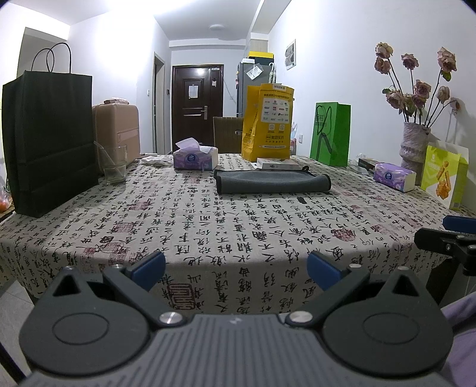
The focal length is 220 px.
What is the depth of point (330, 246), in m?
0.310
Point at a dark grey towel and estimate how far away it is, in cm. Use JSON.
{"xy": [230, 182], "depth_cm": 50.3}
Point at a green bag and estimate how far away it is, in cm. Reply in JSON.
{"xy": [331, 133], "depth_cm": 83.4}
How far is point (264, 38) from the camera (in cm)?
327.2
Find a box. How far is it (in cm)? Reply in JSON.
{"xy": [399, 178], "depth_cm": 57.4}
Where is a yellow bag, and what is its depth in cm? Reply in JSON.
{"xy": [268, 114], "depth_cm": 77.8}
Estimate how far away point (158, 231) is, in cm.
34.3
